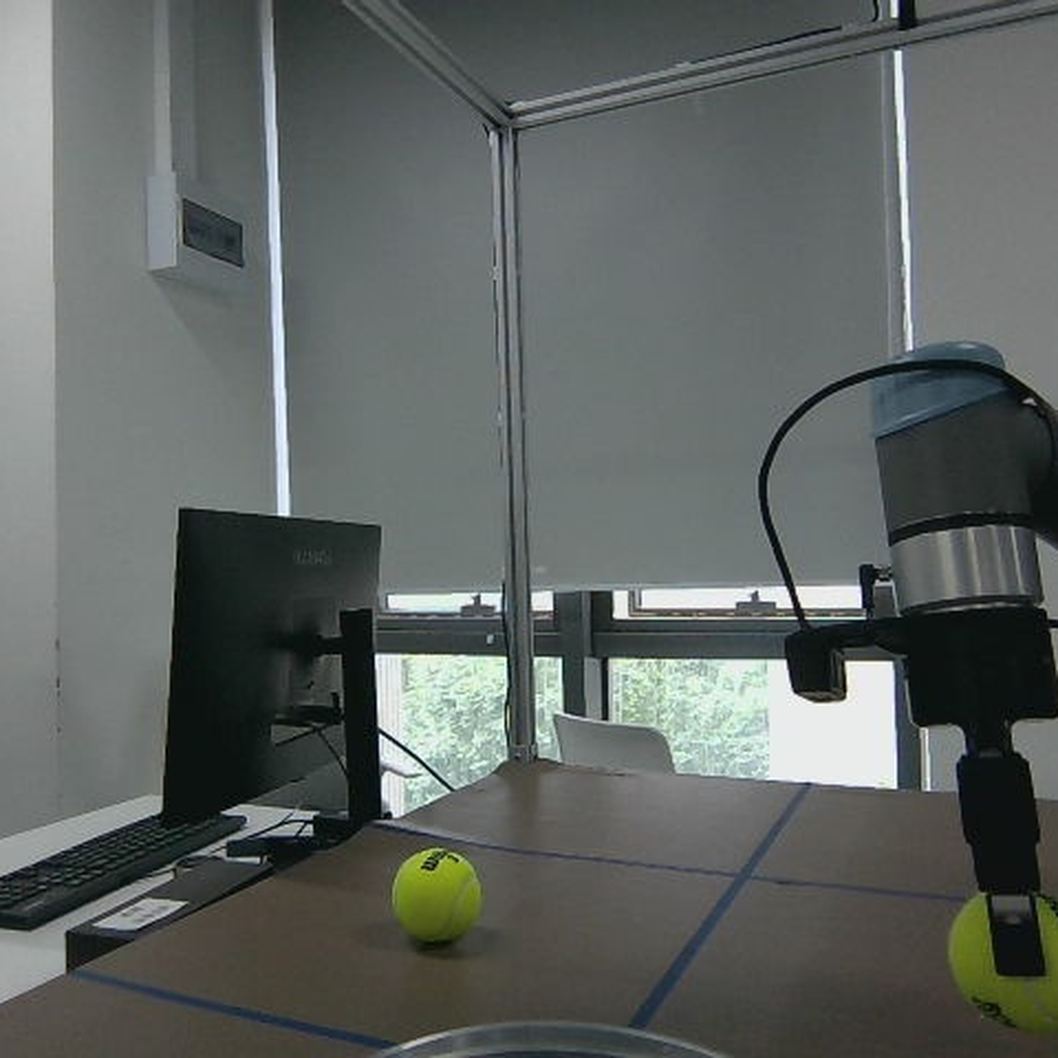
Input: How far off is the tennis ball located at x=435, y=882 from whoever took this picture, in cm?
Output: 76.2
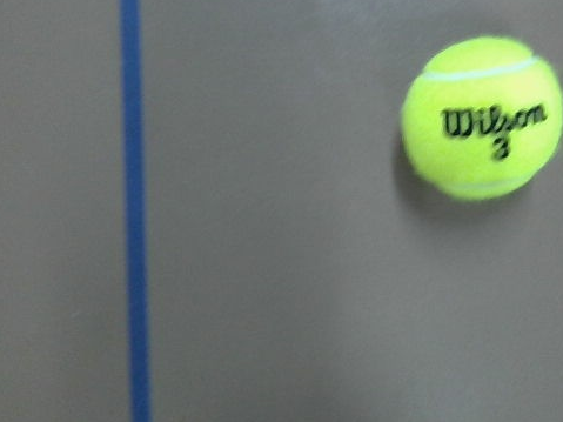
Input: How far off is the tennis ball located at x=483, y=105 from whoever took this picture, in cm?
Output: 21.5
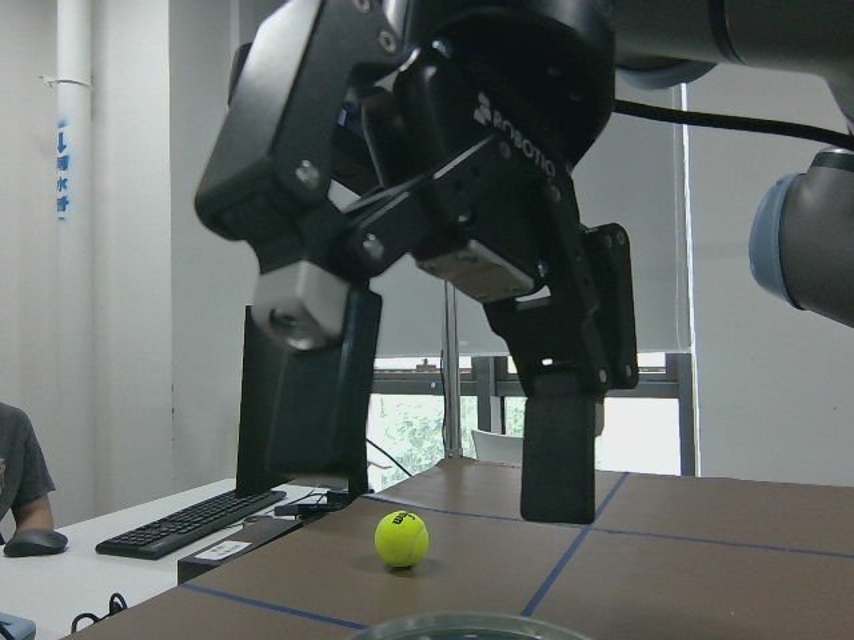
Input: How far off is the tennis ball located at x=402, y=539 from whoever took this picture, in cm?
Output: 76.1
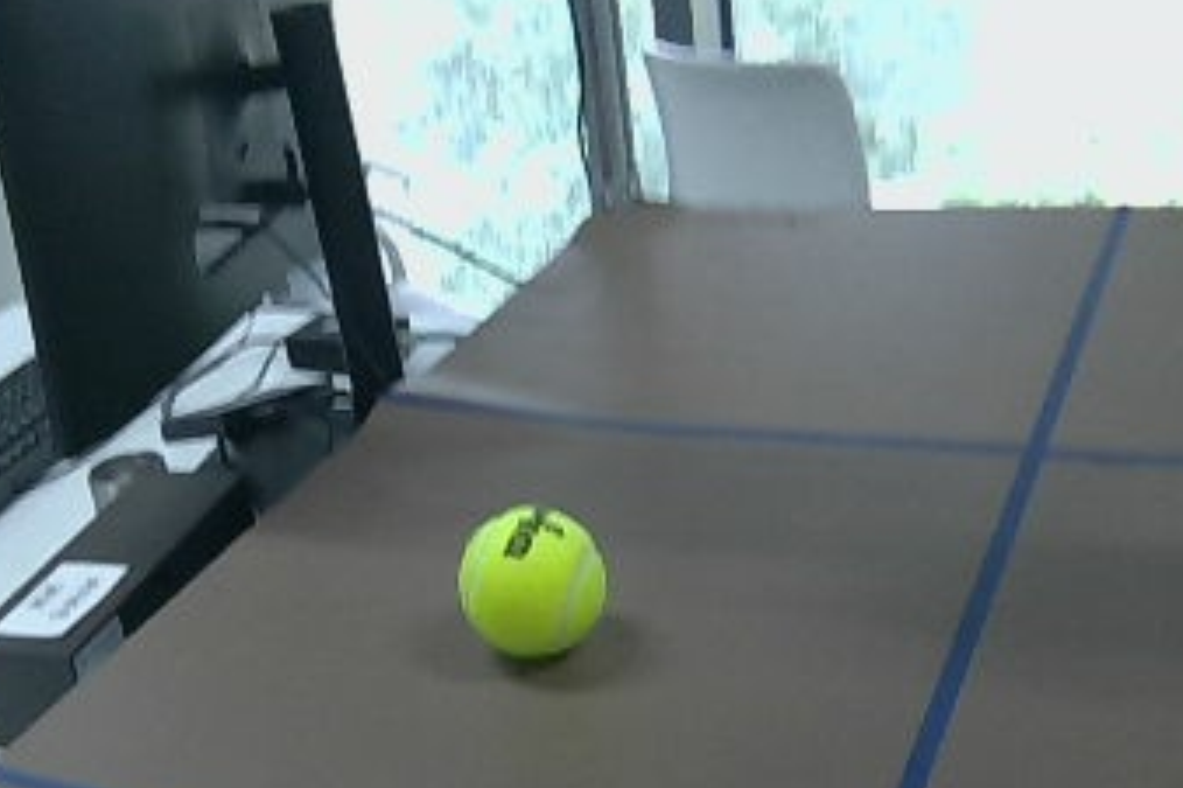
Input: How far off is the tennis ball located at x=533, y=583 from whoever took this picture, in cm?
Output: 72.8
